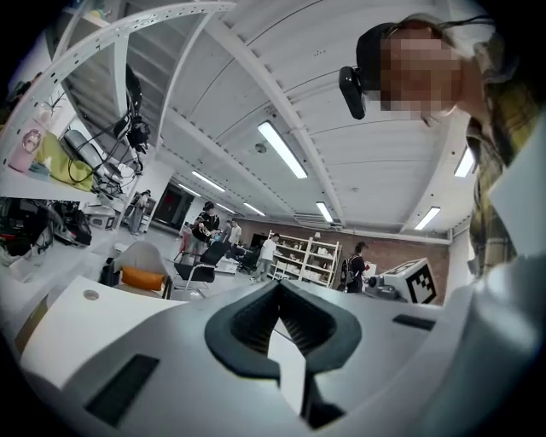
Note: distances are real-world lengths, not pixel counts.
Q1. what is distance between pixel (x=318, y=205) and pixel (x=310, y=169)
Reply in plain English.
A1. Going straight from pixel (x=318, y=205) to pixel (x=310, y=169) covers 3.2 feet.

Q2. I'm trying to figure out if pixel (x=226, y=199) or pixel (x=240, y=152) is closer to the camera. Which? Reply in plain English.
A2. Comparing pixel (x=226, y=199) with pixel (x=240, y=152), the nearer to the camera is pixel (x=240, y=152).

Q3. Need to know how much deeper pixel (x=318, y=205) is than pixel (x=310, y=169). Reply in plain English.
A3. From the camera, pixel (x=318, y=205) is more distant than pixel (x=310, y=169) by 1.9 feet.

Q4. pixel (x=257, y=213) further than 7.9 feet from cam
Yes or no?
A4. Yes

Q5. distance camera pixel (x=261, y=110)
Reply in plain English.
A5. Judging by eye, pixel (x=261, y=110) is 5.3 feet from the camera.

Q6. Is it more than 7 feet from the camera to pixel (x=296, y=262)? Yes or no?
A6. Yes

